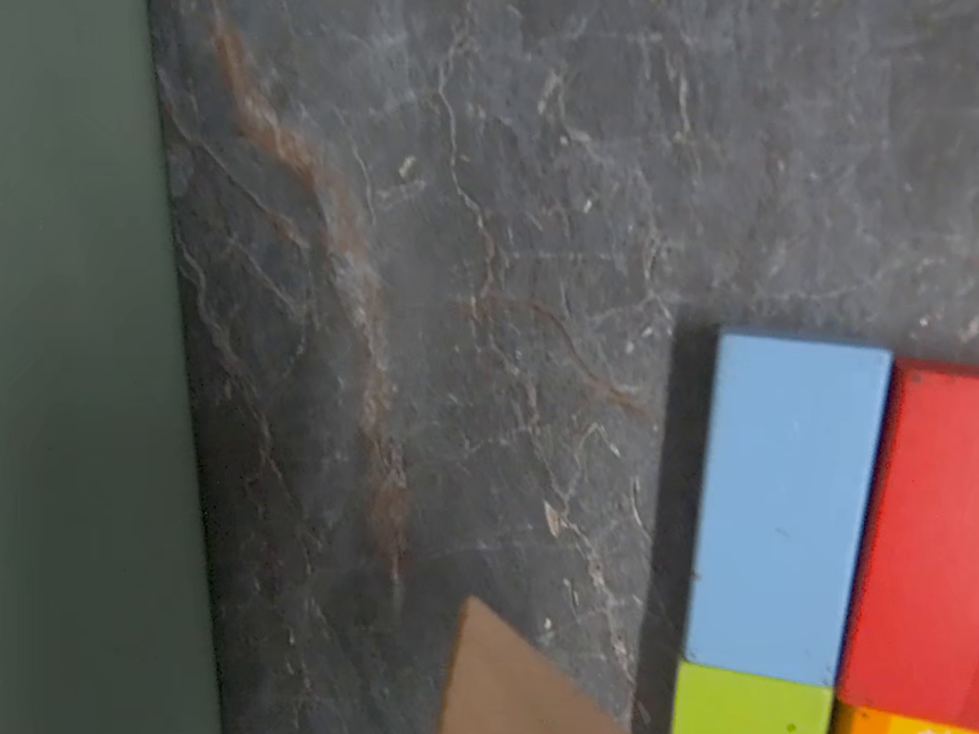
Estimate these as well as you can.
Prompt: Could you tell me how far apart the green block at column 749, row 727 and the blue block at column 800, row 394 really are (metres)? Roughly is fine.
Response: 0.06 m

Prompt: Estimate the camera's range to the blue block at column 800, row 394. I need it in metres. Roughly is fine.
Response: 0.13 m

Prompt: Teleop here, how wide is the blue block at column 800, row 394 so I can set the jaws (metres)? Roughly is fine.
Response: 0.03 m

Prompt: Need depth of the green block at column 749, row 727 from the camera. I need it in metres. Roughly is fine.
Response: 0.14 m

Prompt: How big is the blue block at column 800, row 394 along its longest side (metres)? Roughly is fine.
Response: 0.06 m

